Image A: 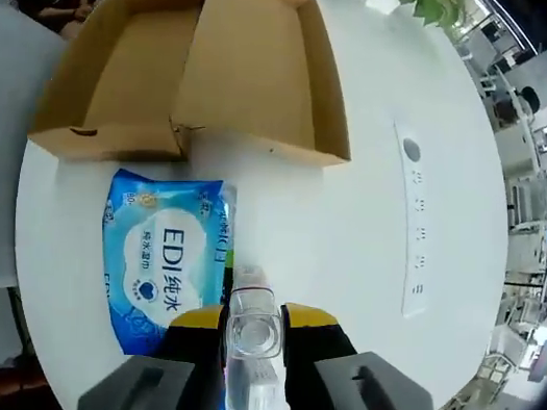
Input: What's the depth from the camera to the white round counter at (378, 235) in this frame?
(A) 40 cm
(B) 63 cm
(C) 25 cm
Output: C
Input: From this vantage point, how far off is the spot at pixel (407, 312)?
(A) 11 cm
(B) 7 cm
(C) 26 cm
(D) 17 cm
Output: C
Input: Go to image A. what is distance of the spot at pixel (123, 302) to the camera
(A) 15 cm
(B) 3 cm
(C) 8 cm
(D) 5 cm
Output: A
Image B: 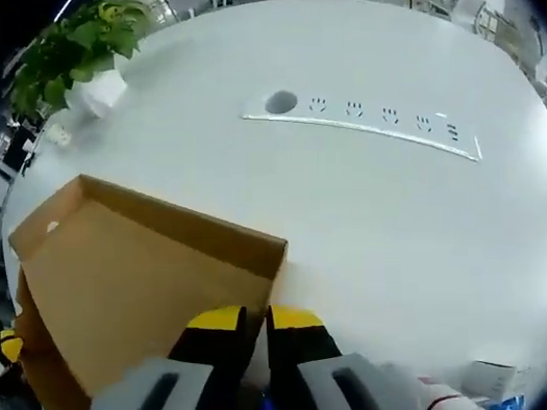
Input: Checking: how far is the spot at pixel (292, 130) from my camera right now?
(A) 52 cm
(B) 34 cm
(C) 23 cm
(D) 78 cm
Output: C
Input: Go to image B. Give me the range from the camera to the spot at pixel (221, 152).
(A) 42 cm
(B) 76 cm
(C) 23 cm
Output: C
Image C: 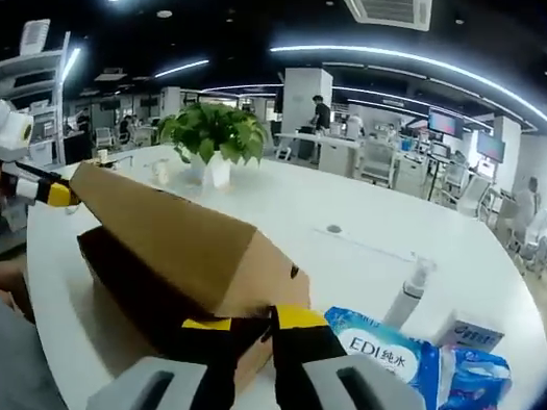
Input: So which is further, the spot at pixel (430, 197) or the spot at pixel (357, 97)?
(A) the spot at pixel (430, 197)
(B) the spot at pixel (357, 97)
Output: B
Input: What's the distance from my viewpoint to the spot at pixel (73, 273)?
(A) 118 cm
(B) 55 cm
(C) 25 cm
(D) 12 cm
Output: C
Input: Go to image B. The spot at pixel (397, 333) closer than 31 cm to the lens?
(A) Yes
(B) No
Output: A
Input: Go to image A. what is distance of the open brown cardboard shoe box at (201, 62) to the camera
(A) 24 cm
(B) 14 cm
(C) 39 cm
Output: B
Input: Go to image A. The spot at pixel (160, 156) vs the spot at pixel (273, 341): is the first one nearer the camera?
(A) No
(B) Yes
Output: A
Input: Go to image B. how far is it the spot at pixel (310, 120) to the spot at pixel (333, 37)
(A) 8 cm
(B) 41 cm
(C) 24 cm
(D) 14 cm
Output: C
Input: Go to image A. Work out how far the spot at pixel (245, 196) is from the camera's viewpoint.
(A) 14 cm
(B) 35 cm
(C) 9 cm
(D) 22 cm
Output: D
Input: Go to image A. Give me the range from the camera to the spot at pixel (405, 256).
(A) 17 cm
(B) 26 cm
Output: B
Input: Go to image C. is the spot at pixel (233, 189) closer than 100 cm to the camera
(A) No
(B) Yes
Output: B
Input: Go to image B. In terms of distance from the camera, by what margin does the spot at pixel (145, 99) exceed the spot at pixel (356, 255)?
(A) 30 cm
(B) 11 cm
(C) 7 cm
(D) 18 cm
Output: D
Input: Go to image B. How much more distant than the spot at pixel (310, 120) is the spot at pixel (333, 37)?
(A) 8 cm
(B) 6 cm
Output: A
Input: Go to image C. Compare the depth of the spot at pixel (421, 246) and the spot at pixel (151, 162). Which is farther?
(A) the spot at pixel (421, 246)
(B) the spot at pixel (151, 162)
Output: B
